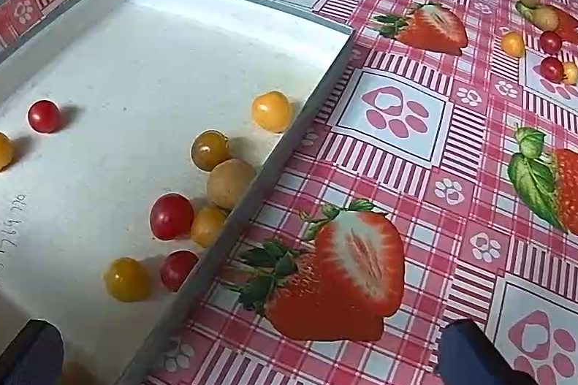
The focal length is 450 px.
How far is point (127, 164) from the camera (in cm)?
25.5
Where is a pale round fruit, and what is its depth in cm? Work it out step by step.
Position in the image: (229, 180)
Endpoints: (213, 203), (242, 160)
Span in the image = sqrt((242 - 213)^2 + (203 - 160)^2) = 52 px
Actual span ≈ 2.6 cm
Distance from the camera = focal length * actual span / span in the image = 450 * 2.6 / 52 = 22.5 cm
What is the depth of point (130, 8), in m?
0.35
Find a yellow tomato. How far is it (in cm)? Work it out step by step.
Position in the image: (128, 279)
Endpoints: (126, 257), (126, 302)
Span in the image = 302 - 257 = 45 px
Actual span ≈ 2.1 cm
Distance from the camera = focal length * actual span / span in the image = 450 * 2.1 / 45 = 21.0 cm
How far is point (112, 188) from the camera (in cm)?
24.5
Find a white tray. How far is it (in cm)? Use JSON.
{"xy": [152, 58], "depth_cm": 30.9}
